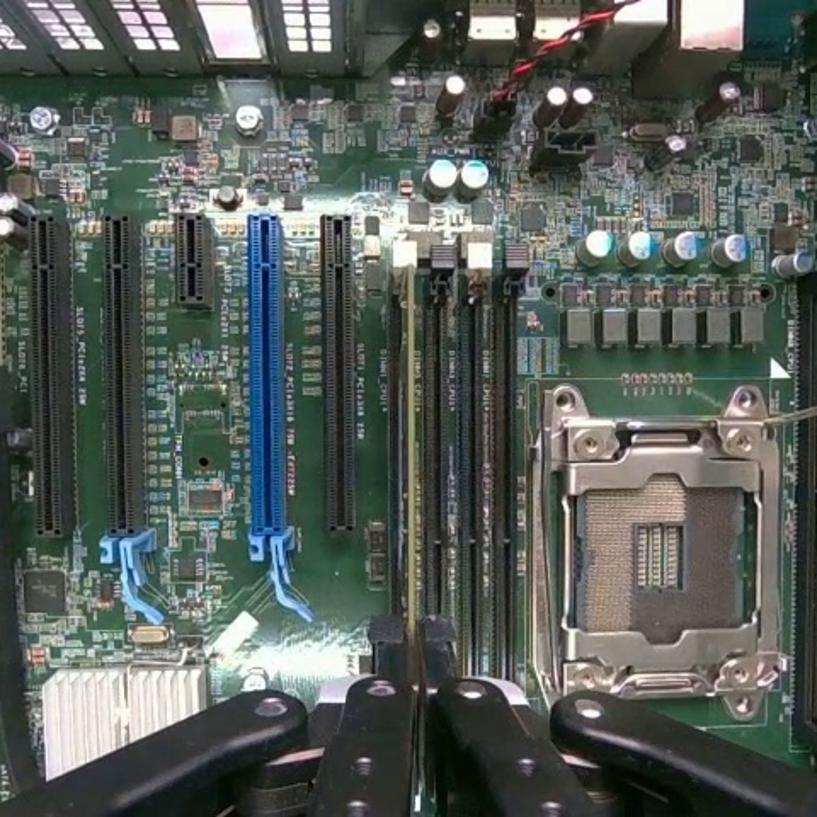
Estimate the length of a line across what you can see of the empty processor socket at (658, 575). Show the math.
Physical span ≈ 8.3 cm
Edge pixels: (657, 697), (660, 420)
Span in pixels = √((660 − 657)² + (697 − 420)²) = 277 px
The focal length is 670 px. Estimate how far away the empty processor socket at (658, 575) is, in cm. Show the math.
Distance from the camera = focal length × physical span ÷ span in pixels = 670 × 8.3 ÷ 277 = 20.1 cm
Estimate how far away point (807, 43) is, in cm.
19.8
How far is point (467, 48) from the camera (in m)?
0.186
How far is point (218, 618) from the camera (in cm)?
19.7
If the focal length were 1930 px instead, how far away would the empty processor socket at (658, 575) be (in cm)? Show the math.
Distance from the camera = focal length × physical span ÷ span in pixels = 1930 × 8.3 ÷ 277 = 57.8 cm
